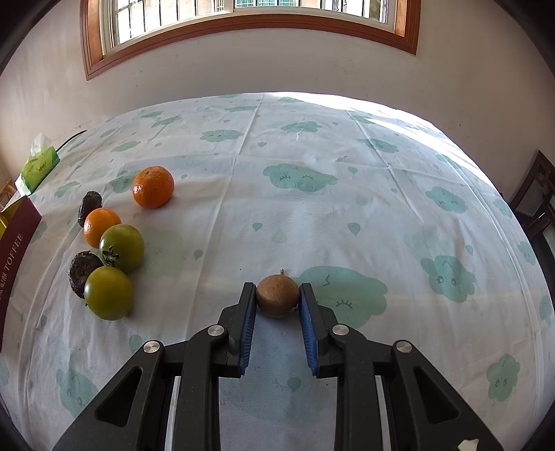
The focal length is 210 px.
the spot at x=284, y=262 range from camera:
141mm
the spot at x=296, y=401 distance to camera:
86mm
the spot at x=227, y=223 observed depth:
164mm
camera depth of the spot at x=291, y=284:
110mm
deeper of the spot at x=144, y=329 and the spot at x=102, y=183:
the spot at x=102, y=183
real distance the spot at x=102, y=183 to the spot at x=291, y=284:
277mm
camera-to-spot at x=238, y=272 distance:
136mm
